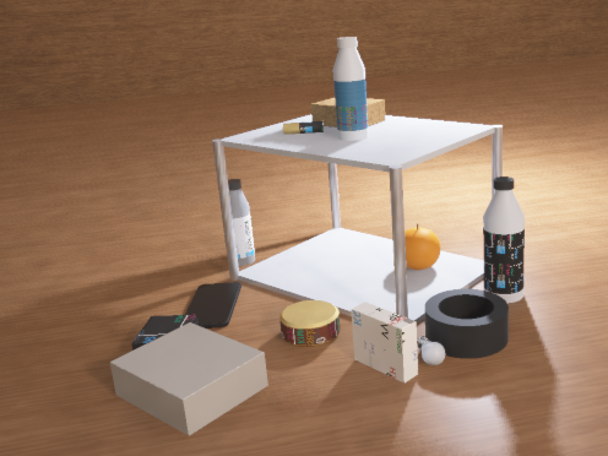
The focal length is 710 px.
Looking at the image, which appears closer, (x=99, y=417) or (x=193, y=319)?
(x=99, y=417)

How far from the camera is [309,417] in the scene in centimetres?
84.4

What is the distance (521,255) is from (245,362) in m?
0.448

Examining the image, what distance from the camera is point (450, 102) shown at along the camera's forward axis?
2655 mm

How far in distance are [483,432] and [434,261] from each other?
1.389 ft

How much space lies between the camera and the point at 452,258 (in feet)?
4.026

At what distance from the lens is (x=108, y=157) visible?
2.223m

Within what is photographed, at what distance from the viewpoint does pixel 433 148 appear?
1.001 meters

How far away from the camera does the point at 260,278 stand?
1219mm

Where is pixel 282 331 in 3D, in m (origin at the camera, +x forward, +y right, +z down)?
(1.017, -0.030, 0.146)

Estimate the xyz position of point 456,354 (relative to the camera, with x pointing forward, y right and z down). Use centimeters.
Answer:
(93.3, 20.1, 16.8)

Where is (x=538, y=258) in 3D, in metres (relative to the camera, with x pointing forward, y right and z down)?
(1.215, 0.408, 0.053)

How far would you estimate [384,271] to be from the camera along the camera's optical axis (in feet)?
3.936

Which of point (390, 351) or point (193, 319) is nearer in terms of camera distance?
point (390, 351)

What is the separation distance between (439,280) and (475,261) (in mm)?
96

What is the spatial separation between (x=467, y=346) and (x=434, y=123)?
40.7 centimetres

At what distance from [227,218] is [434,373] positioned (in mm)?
467

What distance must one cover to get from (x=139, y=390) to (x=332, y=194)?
62.9 centimetres

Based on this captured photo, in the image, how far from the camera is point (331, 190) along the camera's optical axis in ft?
4.577

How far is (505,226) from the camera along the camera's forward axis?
1026 mm
